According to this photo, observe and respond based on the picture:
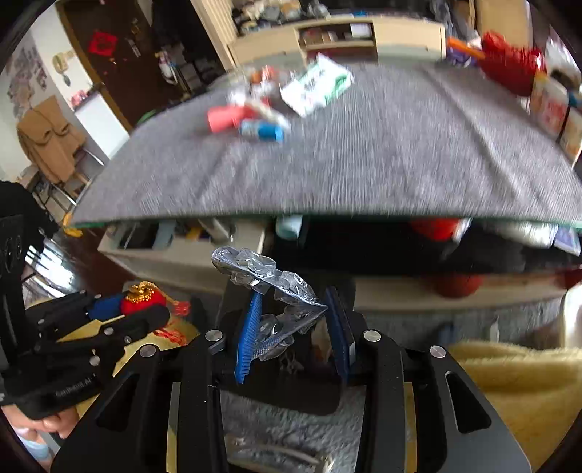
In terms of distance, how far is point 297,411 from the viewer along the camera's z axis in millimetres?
220

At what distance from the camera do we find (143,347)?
6.6 centimetres

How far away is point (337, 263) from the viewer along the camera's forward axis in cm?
33.2

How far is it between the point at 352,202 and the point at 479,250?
0.295m

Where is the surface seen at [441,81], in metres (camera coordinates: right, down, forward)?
(0.268, -0.281, 0.254)

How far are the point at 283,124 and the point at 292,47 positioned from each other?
1438 mm

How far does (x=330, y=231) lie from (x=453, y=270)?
215 millimetres

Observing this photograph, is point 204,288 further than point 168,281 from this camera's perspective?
No

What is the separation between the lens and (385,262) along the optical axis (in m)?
0.313

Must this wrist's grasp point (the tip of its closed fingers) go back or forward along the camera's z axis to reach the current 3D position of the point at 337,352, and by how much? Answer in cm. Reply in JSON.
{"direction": "back", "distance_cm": 5.1}

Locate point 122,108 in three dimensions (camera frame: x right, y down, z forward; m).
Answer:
(-1.478, -1.152, 1.297)

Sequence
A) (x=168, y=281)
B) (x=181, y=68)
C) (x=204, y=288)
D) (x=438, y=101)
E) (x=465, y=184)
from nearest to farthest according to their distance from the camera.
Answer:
(x=465, y=184) → (x=438, y=101) → (x=204, y=288) → (x=168, y=281) → (x=181, y=68)

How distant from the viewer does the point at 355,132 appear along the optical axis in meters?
0.213

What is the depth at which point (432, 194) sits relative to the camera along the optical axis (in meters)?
0.149

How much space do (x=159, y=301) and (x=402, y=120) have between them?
0.300 meters

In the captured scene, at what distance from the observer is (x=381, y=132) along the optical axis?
20.4 cm

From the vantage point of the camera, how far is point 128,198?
0.915 ft

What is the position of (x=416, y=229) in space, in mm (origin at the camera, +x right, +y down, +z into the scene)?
(201, -17, 319)

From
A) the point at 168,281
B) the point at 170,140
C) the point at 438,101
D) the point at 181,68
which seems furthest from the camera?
the point at 181,68

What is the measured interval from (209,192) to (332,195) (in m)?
0.126

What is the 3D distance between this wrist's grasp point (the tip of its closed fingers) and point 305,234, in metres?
0.247

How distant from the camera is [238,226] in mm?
405

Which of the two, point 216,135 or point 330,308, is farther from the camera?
point 216,135

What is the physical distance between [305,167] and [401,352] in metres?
0.172

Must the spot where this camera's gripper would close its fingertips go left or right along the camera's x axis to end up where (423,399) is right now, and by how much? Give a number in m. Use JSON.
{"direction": "right", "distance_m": 0.044}

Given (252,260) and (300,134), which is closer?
(252,260)

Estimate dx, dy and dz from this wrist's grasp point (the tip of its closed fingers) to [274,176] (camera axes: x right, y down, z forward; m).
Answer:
(-0.016, -0.095, 0.074)
